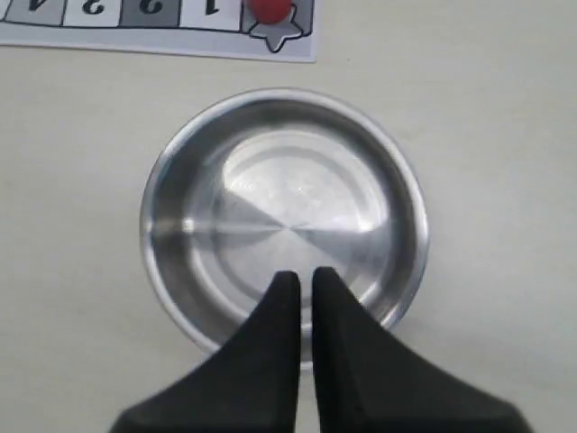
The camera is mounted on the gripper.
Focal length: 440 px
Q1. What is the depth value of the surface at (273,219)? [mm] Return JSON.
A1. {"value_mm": 315}

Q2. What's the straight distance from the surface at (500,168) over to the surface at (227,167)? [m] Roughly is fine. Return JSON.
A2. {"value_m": 0.19}

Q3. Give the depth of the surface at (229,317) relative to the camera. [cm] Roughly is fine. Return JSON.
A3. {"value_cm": 31}

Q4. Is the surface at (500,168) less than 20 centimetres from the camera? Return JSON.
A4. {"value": false}

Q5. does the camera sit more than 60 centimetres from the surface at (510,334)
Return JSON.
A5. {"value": false}

